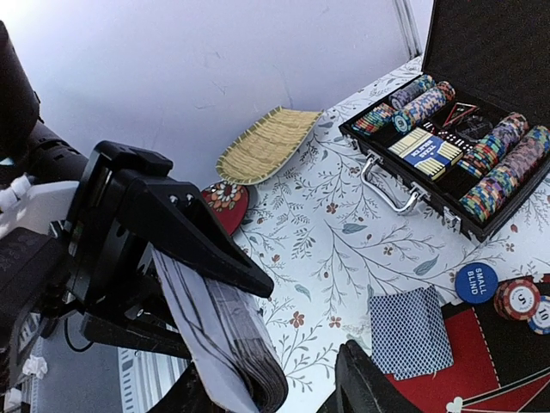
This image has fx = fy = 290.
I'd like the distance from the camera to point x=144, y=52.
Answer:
45.8 cm.
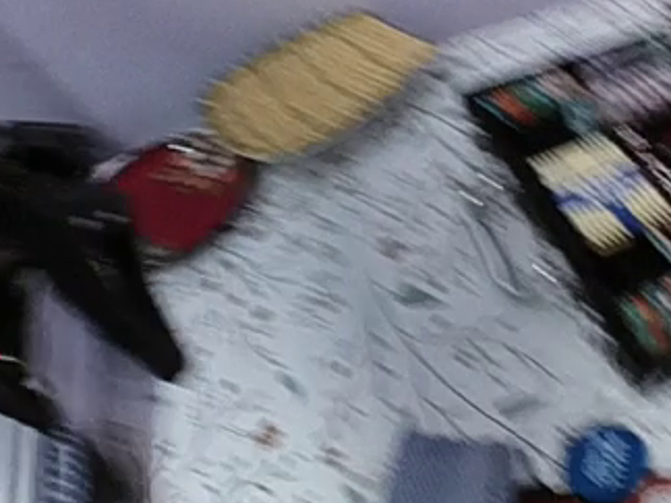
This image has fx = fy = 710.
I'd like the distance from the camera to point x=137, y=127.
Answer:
75.0 cm.
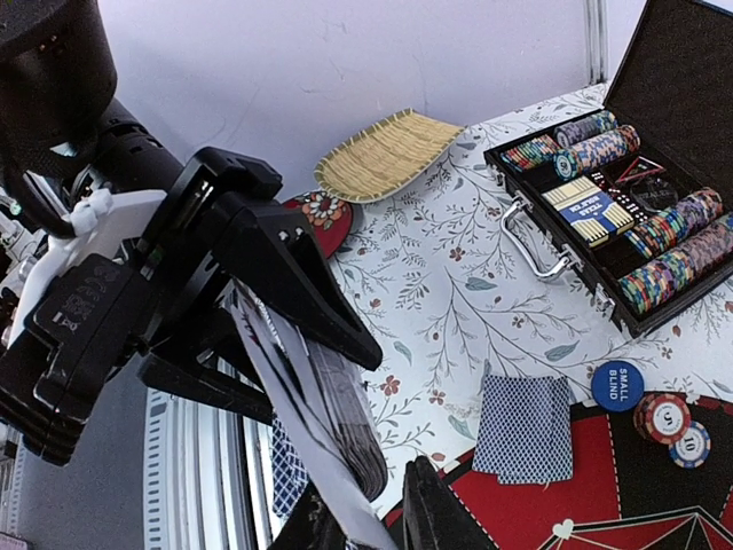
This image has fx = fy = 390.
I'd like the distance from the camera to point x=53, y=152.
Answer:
11.6 cm.
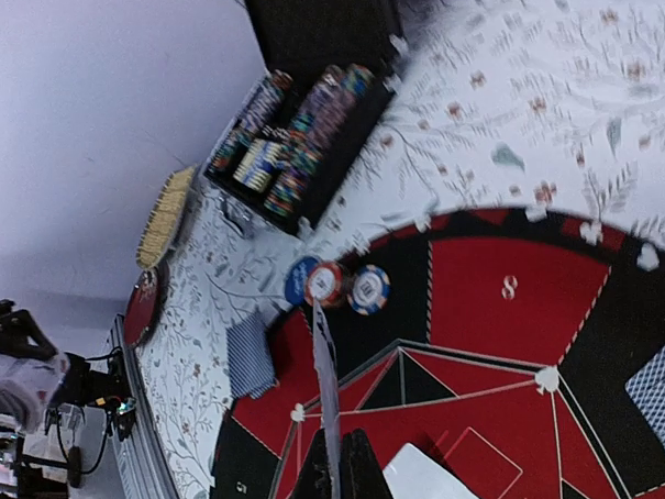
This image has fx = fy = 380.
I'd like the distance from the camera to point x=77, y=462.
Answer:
67.3 cm.
